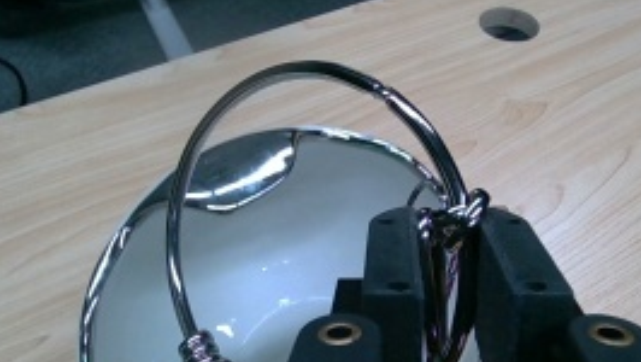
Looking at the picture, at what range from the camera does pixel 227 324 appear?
9.01 inches

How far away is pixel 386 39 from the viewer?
16.09 inches

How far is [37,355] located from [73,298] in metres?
0.031

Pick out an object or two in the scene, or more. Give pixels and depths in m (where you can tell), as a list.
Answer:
- wire handle (280, 73)
- bowl (244, 283): 0.227 m

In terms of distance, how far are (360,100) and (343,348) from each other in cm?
30.8

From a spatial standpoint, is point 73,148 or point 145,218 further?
point 73,148

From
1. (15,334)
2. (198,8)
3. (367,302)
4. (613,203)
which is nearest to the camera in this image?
(367,302)

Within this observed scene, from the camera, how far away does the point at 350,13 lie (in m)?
0.434

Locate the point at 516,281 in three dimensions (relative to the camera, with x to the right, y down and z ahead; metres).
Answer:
(0.030, 0.015, 0.076)

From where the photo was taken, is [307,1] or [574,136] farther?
[307,1]

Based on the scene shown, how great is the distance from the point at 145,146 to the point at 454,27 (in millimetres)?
248

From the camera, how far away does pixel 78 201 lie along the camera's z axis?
0.318m

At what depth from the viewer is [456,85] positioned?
37.0 cm

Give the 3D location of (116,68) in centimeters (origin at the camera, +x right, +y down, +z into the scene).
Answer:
(-51.4, -28.4, 145.3)

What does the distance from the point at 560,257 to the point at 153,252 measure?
0.691 feet

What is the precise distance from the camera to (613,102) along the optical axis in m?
0.351

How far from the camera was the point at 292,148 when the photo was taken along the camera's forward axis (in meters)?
0.173

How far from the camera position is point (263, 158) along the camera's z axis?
0.556ft
